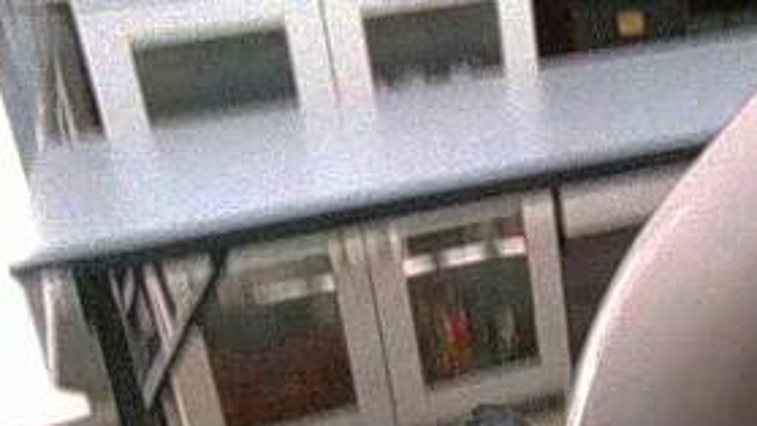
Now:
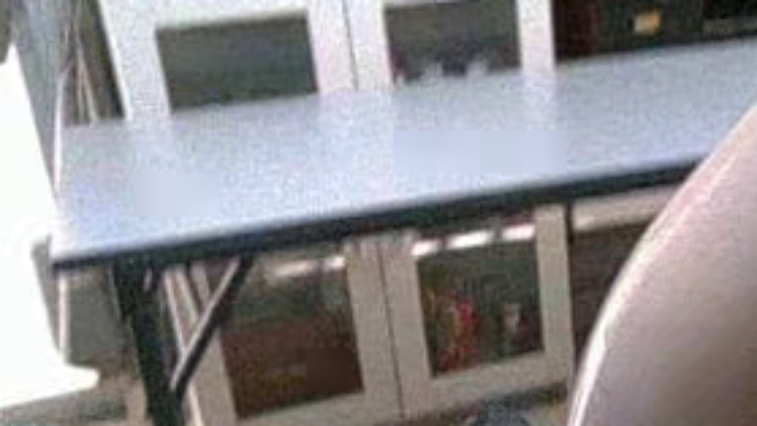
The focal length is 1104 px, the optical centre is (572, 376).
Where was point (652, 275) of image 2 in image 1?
moved
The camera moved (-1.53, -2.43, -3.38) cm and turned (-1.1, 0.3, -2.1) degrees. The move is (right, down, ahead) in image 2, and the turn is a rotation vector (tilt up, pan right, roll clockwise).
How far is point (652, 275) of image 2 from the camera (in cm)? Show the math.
In image 1: it moved, so can't triangulate
Depth by eye ≈ 6.9 cm
